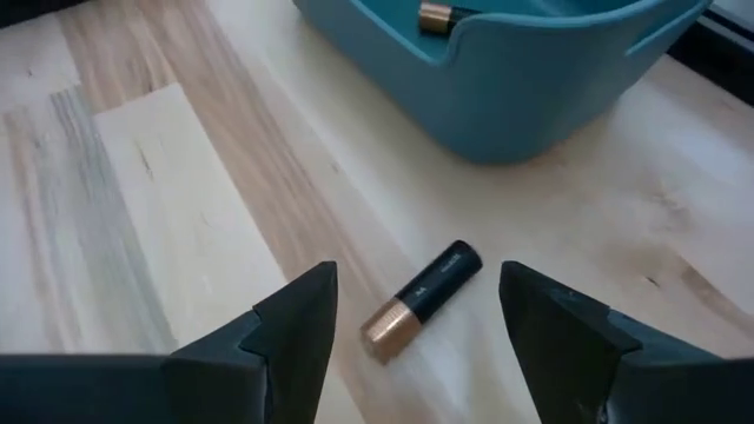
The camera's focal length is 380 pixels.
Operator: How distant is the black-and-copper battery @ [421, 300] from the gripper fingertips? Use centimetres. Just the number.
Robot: 2.3
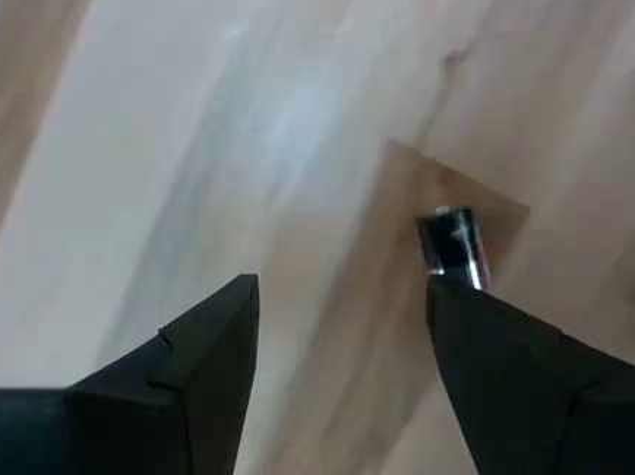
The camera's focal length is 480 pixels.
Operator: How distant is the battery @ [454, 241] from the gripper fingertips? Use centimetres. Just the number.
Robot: 3.1
